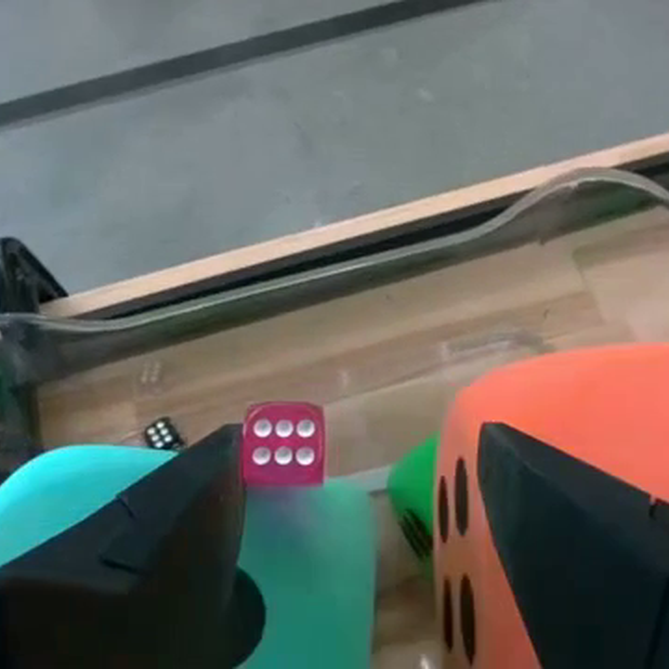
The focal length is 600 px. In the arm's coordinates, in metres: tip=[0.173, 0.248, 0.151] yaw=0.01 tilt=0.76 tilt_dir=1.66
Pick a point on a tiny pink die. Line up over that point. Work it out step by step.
Tiny pink die: at (283, 446)
Spot straight below the gripper: (364, 532)
Offset right in the image ≈ -0.014 m
Offset up in the image ≈ -0.002 m
Image right, in the arm's axes = (cos(yaw), sin(yaw)) = (cos(0.01), sin(0.01)) = (1.000, 0.010)
Image up, in the arm's axes = (-sin(yaw), cos(yaw)) = (-0.010, 1.000)
Move = offset right * image right + offset up * image up = -0.014 * (1.000, 0.010) + (-0.002) * (-0.010, 1.000) = (-0.014, -0.002) m
New position = tip + move = (0.173, 0.248) + (-0.014, -0.002) = (0.159, 0.246) m
Length of the move = sqrt((-0.014)^2 + (-0.002)^2) = 0.014 m
Lined up to begin with (within 0.02 m)? 0.014 < 0.02, so yes
